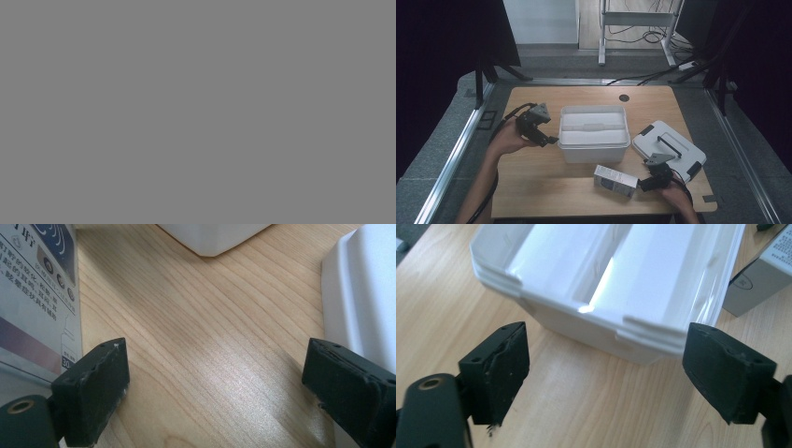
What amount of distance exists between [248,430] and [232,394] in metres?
0.017

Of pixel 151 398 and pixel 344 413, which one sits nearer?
pixel 344 413

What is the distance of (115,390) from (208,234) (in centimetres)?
9.7

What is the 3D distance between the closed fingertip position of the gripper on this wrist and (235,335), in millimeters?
15

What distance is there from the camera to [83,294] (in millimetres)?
128

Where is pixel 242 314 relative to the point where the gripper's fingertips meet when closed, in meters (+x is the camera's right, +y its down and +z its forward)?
(0.018, -0.021, 0.007)

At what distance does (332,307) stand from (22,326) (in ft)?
0.457

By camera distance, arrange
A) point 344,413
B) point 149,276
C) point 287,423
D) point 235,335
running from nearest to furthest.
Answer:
point 344,413
point 287,423
point 235,335
point 149,276

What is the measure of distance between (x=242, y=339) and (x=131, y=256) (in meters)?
0.097

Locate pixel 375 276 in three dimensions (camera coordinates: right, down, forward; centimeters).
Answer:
(8.6, -2.9, 9.7)

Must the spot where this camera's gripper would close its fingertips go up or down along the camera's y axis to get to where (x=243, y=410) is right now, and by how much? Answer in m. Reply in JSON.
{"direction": "down", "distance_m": 0.027}

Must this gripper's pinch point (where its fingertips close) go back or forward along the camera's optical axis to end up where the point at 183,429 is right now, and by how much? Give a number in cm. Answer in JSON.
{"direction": "back", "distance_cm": 2.1}

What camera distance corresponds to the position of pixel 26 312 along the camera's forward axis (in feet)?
0.218

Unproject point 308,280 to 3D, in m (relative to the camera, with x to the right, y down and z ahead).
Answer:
(0.072, -0.036, 0.131)

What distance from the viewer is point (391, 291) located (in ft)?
0.301

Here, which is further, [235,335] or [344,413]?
[235,335]

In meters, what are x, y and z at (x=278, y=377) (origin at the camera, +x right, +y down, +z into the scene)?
(0.041, 0.021, 0.102)

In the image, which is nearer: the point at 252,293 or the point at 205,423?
the point at 205,423

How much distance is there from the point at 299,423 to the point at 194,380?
0.052 meters

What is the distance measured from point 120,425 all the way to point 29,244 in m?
0.084

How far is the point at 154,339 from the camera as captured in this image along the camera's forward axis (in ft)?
0.370

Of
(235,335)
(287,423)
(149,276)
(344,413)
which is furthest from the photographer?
(149,276)

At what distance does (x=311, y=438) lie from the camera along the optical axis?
90 millimetres

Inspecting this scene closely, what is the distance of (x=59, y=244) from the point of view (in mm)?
106

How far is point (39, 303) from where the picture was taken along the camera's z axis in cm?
7.5

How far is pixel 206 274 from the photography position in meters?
0.134

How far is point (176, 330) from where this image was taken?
0.378 feet
